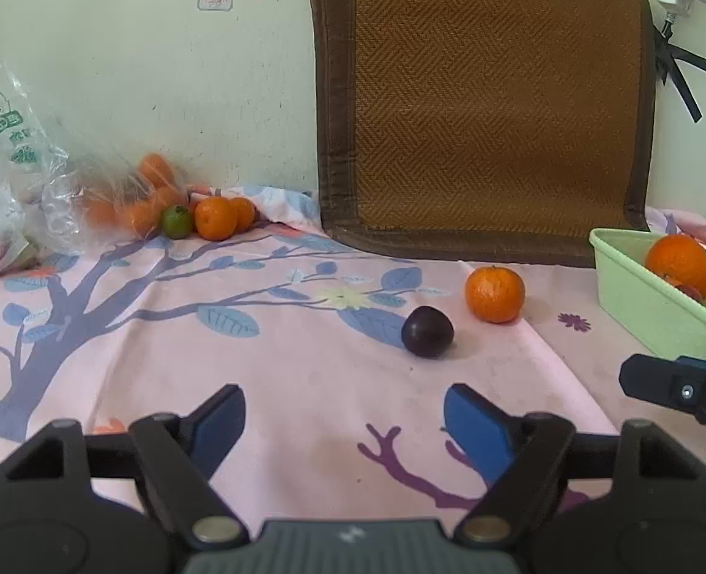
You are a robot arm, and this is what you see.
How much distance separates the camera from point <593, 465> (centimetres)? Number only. 8.2
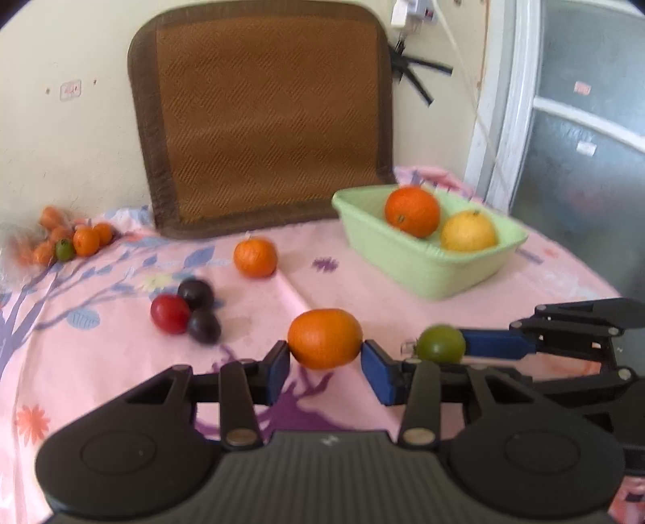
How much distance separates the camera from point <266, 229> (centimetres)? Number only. 35.5
